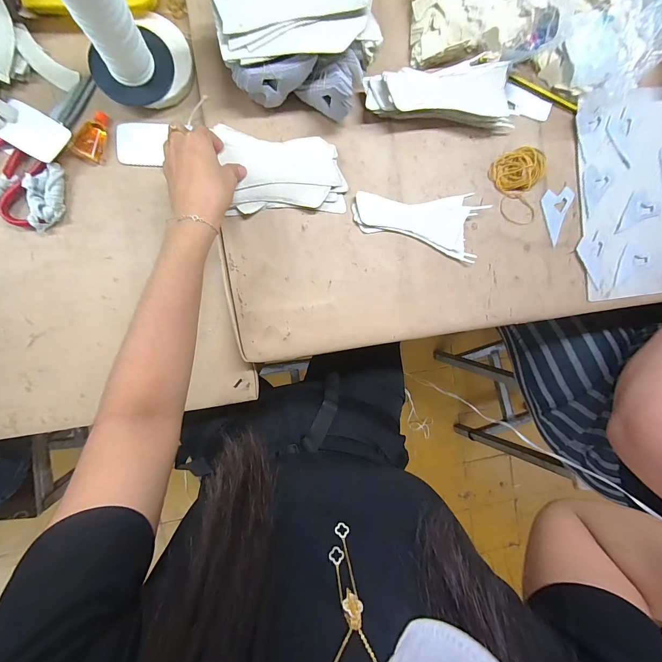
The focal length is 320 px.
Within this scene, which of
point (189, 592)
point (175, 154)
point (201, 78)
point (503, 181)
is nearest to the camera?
point (189, 592)

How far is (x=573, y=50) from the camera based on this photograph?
43.4cm

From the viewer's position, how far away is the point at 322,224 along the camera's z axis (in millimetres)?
423

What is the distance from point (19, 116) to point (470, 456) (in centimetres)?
149.1

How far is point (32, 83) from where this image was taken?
39.2 cm

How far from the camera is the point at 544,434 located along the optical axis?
68.6 cm

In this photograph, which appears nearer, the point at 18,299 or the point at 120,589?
the point at 120,589

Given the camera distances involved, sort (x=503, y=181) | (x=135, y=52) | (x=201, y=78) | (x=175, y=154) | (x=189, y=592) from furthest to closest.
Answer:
(x=503, y=181) > (x=201, y=78) > (x=135, y=52) > (x=175, y=154) > (x=189, y=592)

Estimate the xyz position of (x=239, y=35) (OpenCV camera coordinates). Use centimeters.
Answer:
(-9.8, -31.2, 33.1)

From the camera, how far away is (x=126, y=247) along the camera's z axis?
1.385 ft

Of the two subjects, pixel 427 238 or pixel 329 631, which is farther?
pixel 427 238

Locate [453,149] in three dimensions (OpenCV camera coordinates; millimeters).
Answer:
(170, -253, 444)

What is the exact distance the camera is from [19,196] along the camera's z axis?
1.273 feet

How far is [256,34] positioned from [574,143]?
452 millimetres

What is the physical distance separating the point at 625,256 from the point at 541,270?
0.134 meters

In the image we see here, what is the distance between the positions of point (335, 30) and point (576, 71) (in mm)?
336

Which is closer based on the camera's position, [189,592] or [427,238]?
[189,592]

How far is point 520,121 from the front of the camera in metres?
0.453

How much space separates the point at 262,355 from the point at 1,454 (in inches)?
20.88

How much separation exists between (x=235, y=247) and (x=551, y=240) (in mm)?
451

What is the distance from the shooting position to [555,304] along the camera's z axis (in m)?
0.475

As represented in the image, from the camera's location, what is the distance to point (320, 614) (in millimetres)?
180

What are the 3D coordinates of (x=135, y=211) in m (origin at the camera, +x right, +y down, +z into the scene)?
(-0.265, -0.162, 0.421)
